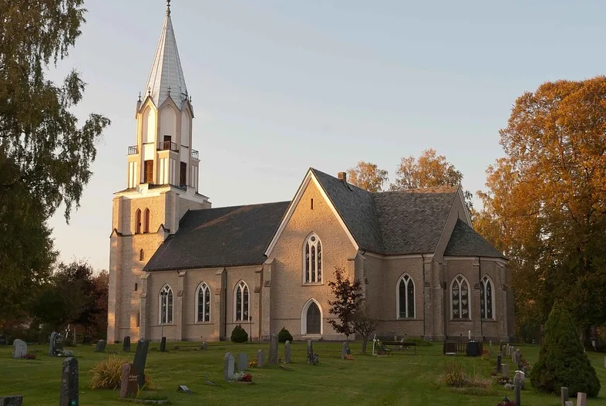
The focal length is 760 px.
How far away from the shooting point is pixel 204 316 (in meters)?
55.8

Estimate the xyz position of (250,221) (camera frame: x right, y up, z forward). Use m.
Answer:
(-4.10, -1.41, 58.77)

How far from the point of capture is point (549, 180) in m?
48.6

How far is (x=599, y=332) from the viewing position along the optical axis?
251 ft

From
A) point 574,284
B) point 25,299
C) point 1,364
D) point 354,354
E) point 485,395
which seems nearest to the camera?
point 485,395

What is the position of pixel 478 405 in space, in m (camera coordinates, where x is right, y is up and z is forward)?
(4.66, -5.38, 20.00)

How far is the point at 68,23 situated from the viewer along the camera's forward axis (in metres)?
30.4

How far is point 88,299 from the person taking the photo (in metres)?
62.4

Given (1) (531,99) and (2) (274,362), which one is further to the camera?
(1) (531,99)

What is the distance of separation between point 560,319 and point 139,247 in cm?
4383

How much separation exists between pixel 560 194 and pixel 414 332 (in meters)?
12.8

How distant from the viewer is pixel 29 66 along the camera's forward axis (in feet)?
96.1

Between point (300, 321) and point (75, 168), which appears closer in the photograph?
point (75, 168)

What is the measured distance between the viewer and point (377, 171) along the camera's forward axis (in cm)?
7530

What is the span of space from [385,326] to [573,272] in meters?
12.8

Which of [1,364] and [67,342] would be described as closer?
[1,364]

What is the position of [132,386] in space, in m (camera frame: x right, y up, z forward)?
(-4.14, -4.44, 18.29)

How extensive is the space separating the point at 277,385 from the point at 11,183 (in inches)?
496

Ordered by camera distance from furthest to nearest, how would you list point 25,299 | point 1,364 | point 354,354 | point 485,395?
point 25,299 > point 354,354 > point 1,364 > point 485,395

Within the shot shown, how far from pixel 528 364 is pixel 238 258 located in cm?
2786

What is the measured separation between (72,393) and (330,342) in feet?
110

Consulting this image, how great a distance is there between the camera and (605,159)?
1802 inches

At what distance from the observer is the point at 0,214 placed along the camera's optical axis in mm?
27447
